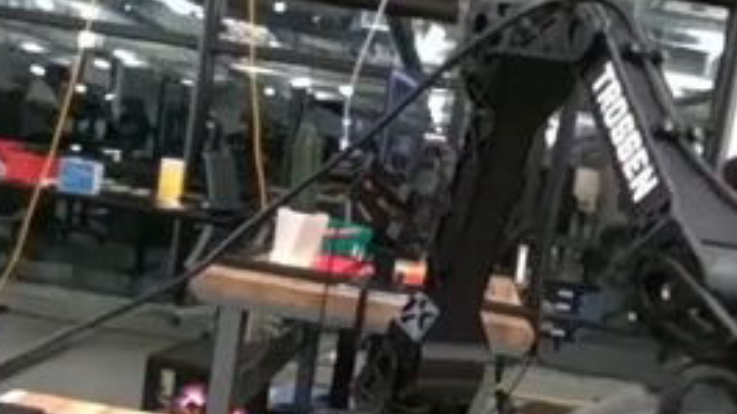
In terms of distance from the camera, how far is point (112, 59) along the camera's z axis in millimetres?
4420

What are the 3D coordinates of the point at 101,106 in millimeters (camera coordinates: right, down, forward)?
(-1262, -462, 4417)

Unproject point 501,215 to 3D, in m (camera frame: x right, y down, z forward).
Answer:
(0.100, 0.007, 0.670)

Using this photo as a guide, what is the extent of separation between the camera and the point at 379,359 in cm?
71.8

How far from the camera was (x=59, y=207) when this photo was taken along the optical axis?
410.5 cm

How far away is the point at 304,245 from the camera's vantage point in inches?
92.44

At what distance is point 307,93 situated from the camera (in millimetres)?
4324

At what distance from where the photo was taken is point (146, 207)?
3.780 meters

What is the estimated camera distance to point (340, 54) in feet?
14.461

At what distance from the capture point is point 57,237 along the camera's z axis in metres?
4.152

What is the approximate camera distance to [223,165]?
12.523ft

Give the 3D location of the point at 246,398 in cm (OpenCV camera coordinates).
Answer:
(-31.4, 49.8, 230.6)

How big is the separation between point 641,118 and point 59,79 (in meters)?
4.253
